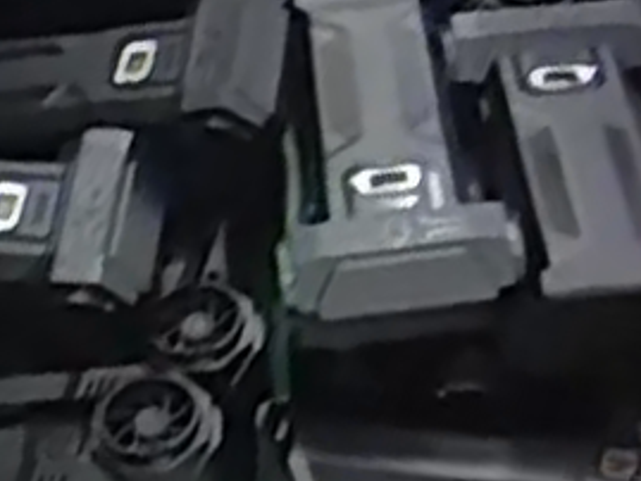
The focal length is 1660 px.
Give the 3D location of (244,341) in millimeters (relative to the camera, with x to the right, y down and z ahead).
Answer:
(-24, 32, 522)

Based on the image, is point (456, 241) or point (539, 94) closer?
point (456, 241)

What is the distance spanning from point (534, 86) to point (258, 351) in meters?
0.127

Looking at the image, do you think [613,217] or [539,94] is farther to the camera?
[539,94]

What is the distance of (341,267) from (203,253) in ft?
0.241

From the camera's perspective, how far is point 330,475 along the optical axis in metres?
0.493

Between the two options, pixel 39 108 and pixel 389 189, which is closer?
pixel 389 189

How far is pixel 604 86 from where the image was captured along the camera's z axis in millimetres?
547

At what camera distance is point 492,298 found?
482 mm

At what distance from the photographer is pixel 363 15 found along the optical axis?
0.572m

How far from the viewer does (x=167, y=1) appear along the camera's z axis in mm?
586

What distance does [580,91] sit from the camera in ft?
1.792

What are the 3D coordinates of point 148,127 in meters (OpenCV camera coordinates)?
(-0.056, -0.037, 0.541)

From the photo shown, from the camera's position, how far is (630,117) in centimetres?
54.2

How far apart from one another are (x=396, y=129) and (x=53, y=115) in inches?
4.56

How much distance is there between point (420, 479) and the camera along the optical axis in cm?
49.1

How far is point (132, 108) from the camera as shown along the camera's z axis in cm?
54.4

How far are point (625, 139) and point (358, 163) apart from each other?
8.9 centimetres

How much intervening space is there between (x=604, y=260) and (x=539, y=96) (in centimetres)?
8.6

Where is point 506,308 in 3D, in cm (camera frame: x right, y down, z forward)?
(5.4, 2.0, 48.2)
